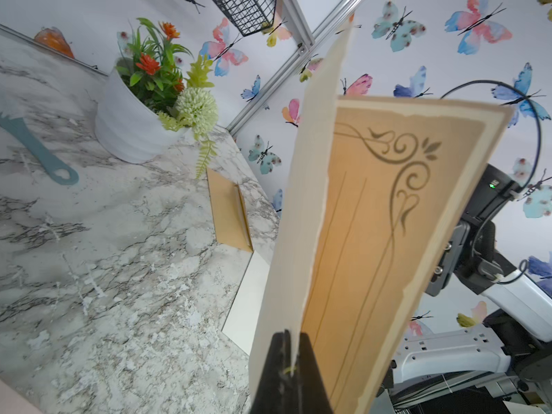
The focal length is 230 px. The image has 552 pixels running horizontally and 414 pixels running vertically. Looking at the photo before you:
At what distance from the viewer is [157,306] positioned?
12.69 inches

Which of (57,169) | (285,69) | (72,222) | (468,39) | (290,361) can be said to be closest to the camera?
(290,361)

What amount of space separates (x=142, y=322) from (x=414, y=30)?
3.042 ft

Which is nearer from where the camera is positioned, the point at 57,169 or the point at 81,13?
the point at 57,169

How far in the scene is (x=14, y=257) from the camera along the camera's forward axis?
24.1 cm

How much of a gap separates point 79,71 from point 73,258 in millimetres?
366

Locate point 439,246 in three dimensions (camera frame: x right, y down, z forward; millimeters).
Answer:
(62, 14, 85)

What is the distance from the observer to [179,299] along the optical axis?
352 mm

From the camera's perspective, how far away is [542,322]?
0.307 m

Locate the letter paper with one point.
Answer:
(399, 215)

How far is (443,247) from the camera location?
0.086 metres

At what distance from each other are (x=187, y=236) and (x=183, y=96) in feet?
0.731

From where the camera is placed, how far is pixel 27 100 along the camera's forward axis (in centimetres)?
34.3

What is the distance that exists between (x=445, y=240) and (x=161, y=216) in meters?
0.423

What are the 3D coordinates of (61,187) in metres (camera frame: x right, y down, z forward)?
(-0.277, -0.023, 0.312)

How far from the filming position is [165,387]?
27.6 centimetres

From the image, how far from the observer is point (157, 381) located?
10.77 inches

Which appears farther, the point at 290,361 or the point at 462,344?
the point at 462,344
